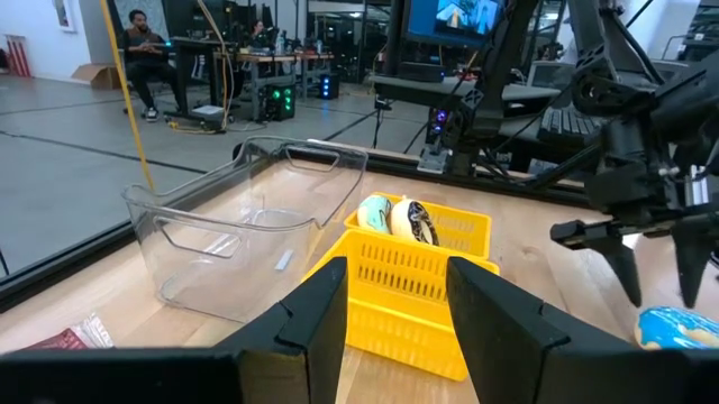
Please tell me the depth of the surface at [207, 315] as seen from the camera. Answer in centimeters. Estimated at 32.8 cm.
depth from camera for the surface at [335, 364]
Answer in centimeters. Depth: 8.5 cm.
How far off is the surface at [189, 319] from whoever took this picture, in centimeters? Its depth is about 32.2 cm.
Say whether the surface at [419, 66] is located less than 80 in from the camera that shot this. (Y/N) Y
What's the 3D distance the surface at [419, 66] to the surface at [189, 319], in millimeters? Looks like 1024 mm.
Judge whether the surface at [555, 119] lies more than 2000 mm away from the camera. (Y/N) N
